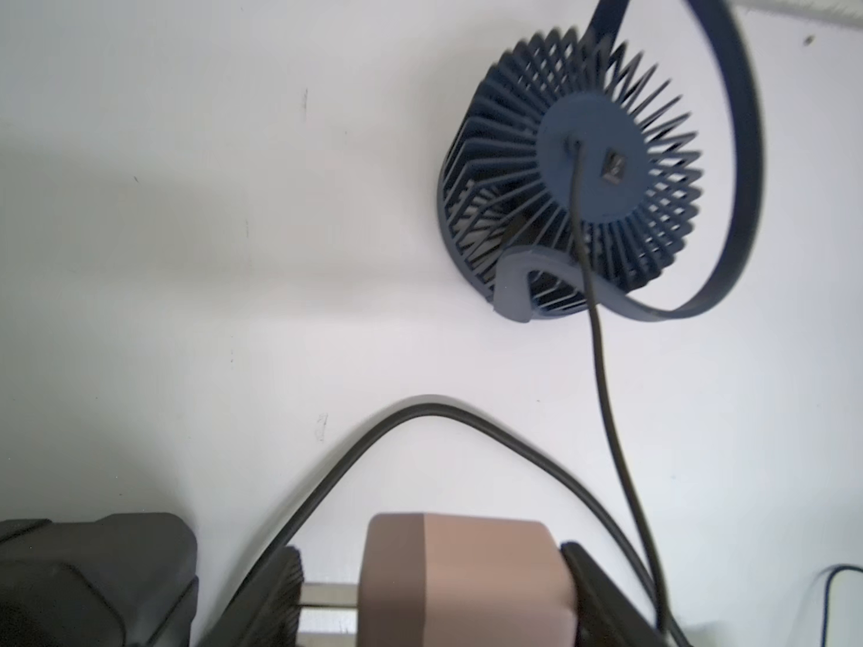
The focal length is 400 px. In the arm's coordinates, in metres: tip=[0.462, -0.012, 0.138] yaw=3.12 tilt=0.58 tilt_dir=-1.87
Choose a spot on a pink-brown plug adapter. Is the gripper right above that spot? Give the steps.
Pink-brown plug adapter: at (465, 608)
Going straight down, the gripper lands at: (430, 566)
Offset right in the image ≈ 0.001 m
Offset up in the image ≈ 0.005 m (measured in the arm's xy plane; from this camera angle, the point appears below the landing spot)
Image right, in the arm's axes = (cos(yaw), sin(yaw)) = (cos(3.12), sin(3.12)) = (-1.000, 0.022)
Image up, in the arm's axes = (-sin(yaw), cos(yaw)) = (-0.022, -1.000)
Move = offset right × image right + offset up × image up = 0.001 × (-1.000, 0.022) + 0.005 × (-0.022, -1.000) = (-0.001, -0.005) m
Target = tip + move = (0.462, -0.012) + (-0.001, -0.005) = (0.461, -0.017) m
Distance to move = √((-0.001)² + (-0.005)²) = 0.005 m
Lined up (within 0.02 m)? 0.005 < 0.02, so yes
